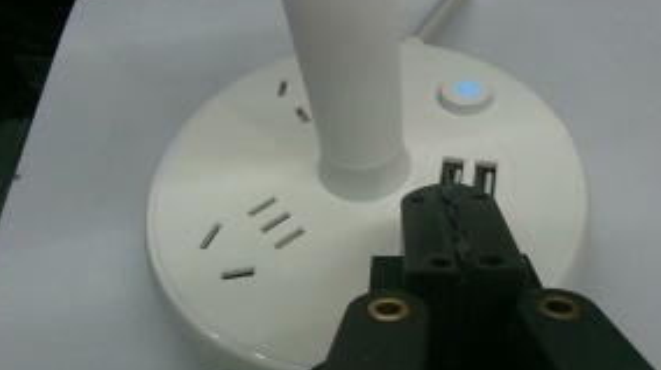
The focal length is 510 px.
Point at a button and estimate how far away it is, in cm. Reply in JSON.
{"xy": [466, 91], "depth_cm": 15.1}
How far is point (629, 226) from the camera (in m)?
0.16
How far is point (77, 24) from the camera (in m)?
0.24
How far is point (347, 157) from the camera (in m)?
0.12
